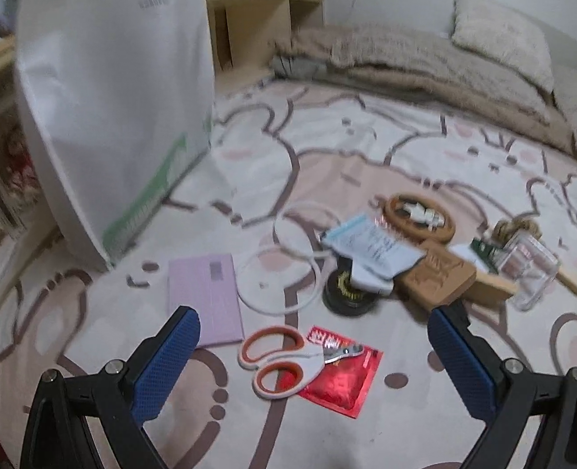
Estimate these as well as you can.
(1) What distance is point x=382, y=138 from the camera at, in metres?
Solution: It's 0.46m away.
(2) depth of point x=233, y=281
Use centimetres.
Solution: It's 25cm away.
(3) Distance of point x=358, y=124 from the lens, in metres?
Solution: 0.50m.
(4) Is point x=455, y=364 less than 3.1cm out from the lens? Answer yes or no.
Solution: no
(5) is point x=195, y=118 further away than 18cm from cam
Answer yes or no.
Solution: yes
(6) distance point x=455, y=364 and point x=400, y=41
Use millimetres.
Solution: Somewhere around 783mm.
